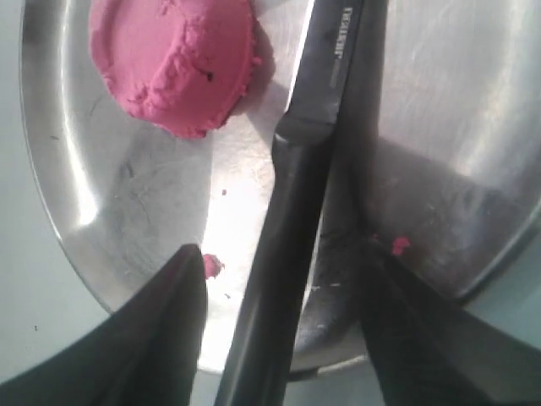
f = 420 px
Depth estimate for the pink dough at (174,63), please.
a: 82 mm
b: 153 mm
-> b
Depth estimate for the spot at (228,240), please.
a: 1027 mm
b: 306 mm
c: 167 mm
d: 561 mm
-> c
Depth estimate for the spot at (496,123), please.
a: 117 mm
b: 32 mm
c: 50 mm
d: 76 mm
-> a
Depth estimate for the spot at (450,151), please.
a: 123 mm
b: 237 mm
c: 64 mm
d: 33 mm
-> a
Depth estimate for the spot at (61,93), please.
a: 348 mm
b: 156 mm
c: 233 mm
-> c
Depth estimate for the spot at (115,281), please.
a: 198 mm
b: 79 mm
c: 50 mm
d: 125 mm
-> a
